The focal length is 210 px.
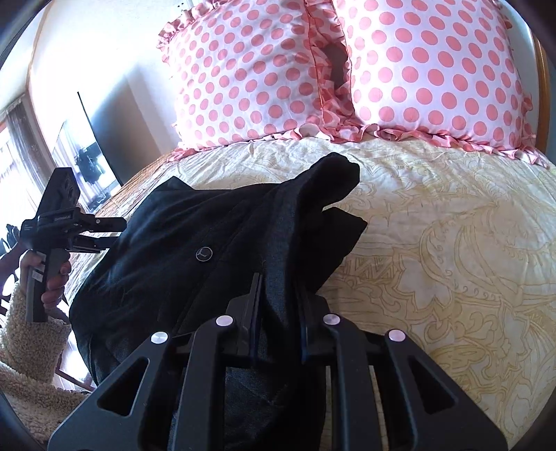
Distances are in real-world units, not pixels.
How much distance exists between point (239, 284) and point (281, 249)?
51mm

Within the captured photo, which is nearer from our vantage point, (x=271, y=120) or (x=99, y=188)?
(x=271, y=120)

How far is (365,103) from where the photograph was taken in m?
0.311

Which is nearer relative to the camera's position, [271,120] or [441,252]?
[441,252]

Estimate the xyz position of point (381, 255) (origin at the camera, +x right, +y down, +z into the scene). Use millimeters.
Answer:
(82, 24, 155)

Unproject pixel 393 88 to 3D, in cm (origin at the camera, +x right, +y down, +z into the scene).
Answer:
(18.9, -22.2, 25.7)

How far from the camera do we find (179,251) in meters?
0.192

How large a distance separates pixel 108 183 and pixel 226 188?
10.803 ft

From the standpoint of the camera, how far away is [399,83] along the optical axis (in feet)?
0.801

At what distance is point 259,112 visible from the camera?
1.274 feet

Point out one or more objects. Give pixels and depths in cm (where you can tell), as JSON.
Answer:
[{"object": "dark screen", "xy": [90, 162]}, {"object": "pants", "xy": [195, 236], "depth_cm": 20.1}]

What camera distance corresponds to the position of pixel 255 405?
0.089 meters

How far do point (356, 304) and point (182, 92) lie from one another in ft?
1.930

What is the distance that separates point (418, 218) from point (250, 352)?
180 millimetres

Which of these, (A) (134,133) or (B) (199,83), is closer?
(B) (199,83)

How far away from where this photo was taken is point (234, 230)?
194 mm

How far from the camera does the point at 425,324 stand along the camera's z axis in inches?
4.02

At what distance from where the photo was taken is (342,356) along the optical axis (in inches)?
2.33
